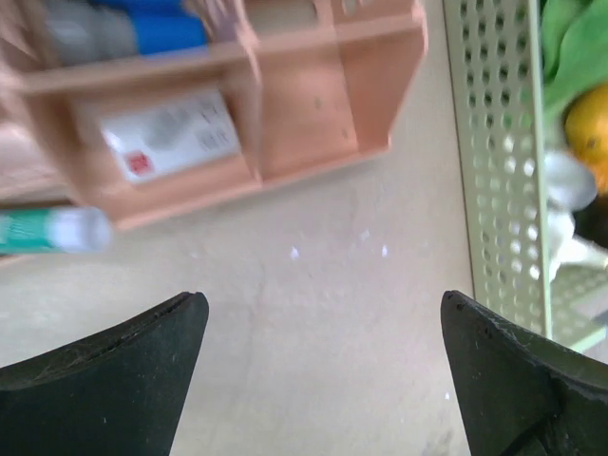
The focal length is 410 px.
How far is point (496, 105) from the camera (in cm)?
26.5
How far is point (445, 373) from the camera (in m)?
0.37
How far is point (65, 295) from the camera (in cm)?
22.5
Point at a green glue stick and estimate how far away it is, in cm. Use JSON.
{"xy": [71, 230], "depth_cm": 17.3}
